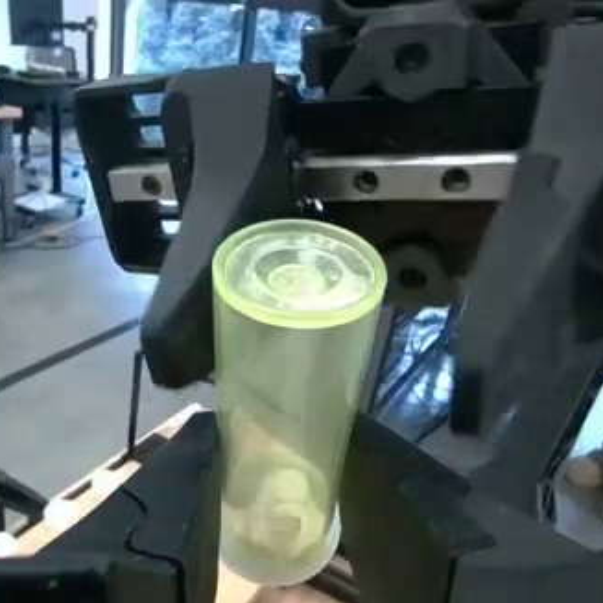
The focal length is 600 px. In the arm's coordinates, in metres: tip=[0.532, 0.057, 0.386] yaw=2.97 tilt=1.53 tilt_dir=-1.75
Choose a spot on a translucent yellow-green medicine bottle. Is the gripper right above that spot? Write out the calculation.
Translucent yellow-green medicine bottle: at (295, 386)
Where the gripper would land: (273, 441)
Error right in the image ≈ -0.002 m
Error up in the image ≈ -0.021 m (measured parallel to the ground, though from here the point appears above the landing spot)
Image right, in the arm's axes = (cos(yaw), sin(yaw)) = (cos(2.97), sin(2.97)) = (-0.985, 0.171)
Image up, in the arm's axes = (-sin(yaw), cos(yaw)) = (-0.171, -0.985)
Move = error right × image right + error up × image up = -0.002 × (-0.985, 0.171) + (-0.021) × (-0.171, -0.985) = (0.006, 0.020) m
Goal = tip + move = (0.532, 0.057) + (0.006, 0.020) = (0.538, 0.077) m
Length of the move = √(0.006² + 0.020²) = 0.021 m
Lined up (within 0.02 m)? 0.021 ≥ 0.02, so no
